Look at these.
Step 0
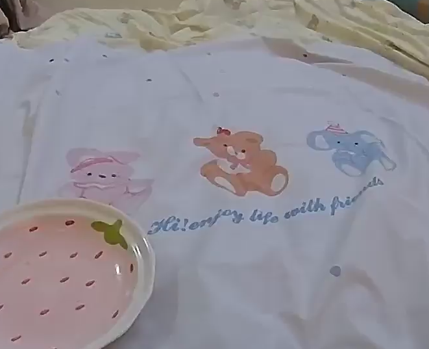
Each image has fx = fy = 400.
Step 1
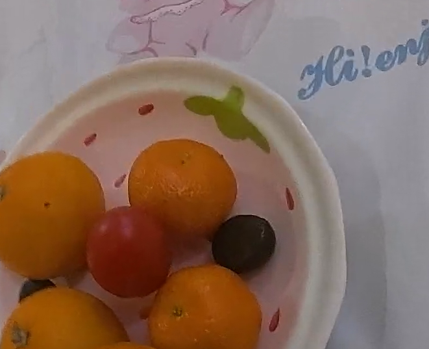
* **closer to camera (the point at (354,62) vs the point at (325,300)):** point at (325,300)
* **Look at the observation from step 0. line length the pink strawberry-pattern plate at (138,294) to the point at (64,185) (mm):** 201
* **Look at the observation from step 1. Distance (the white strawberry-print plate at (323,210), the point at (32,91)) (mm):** 208
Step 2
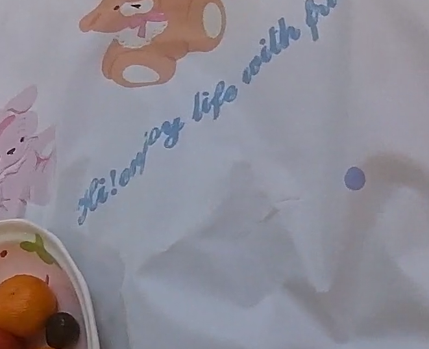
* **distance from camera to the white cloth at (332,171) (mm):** 188
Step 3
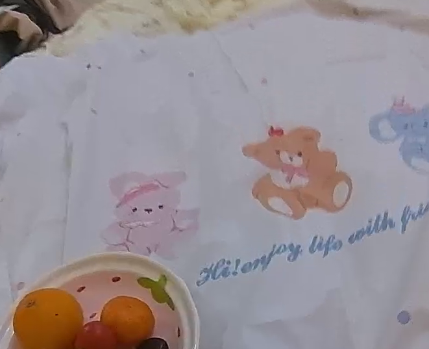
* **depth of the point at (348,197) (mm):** 373
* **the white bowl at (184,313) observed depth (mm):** 301
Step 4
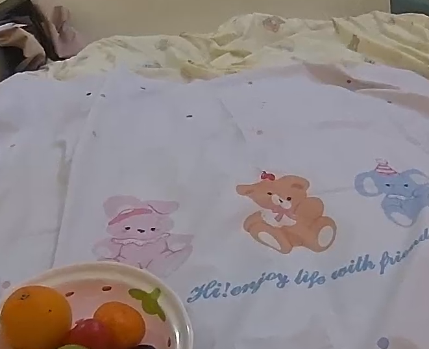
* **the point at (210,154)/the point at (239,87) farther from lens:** point at (239,87)
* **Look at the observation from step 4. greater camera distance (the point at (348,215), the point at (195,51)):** point at (195,51)
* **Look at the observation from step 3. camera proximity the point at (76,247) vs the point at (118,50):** point at (76,247)
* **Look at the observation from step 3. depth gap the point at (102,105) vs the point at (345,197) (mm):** 243
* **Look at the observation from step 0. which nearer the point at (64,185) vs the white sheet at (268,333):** white sheet at (268,333)
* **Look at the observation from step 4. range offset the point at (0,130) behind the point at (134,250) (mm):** 242
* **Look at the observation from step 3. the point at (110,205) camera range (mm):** 449
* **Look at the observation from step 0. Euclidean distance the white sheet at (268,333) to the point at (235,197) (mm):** 175
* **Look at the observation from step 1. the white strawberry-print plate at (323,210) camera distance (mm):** 140
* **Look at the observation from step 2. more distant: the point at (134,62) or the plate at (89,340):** point at (134,62)
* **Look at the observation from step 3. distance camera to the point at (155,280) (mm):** 336
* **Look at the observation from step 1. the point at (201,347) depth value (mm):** 127
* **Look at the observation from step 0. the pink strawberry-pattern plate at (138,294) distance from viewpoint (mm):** 295
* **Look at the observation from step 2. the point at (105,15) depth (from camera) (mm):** 311
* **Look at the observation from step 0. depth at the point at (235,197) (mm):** 425
